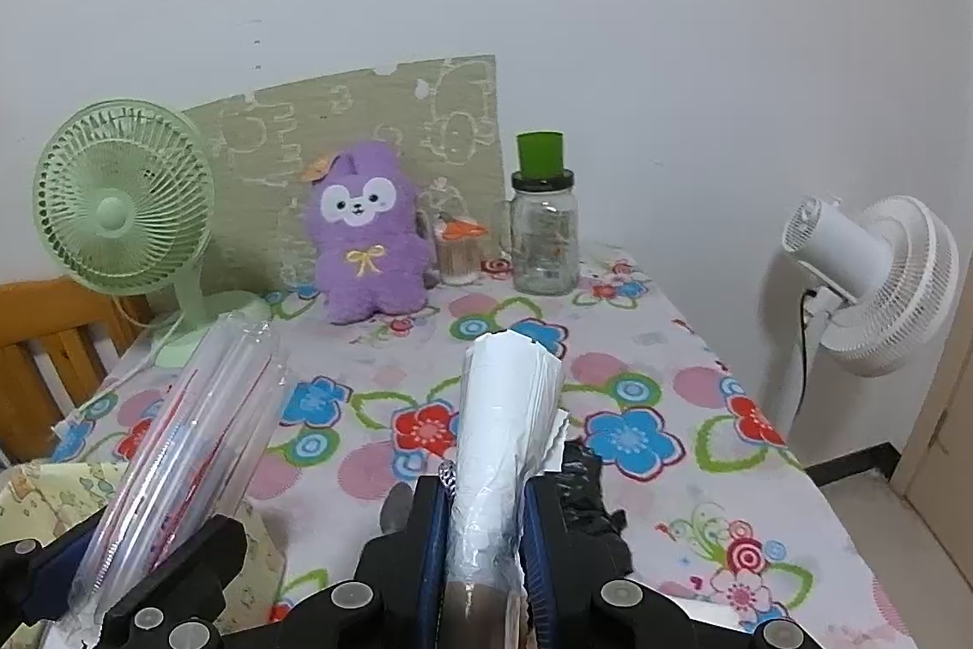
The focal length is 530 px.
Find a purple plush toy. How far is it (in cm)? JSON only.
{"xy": [374, 257], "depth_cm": 57.9}
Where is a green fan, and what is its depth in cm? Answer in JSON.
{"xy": [122, 180], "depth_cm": 40.3}
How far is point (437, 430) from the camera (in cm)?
42.9
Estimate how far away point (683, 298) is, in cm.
80.3
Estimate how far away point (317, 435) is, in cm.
43.7
